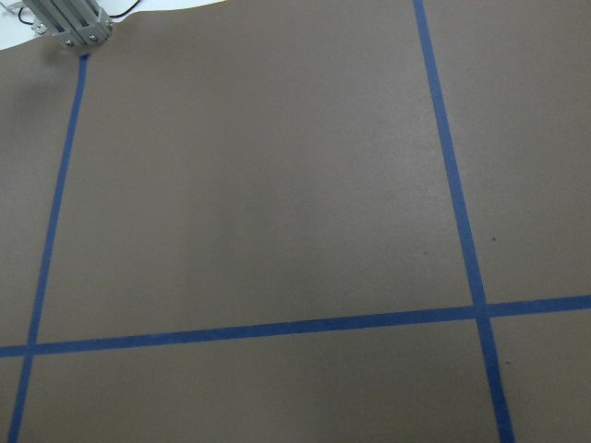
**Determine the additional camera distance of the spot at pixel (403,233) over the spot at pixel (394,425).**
1.9 inches

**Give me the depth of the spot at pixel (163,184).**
16.7 inches

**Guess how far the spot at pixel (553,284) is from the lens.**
12.8 inches

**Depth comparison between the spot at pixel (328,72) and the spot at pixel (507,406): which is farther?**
The spot at pixel (328,72)

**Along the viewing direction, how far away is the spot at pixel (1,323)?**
15.9 inches

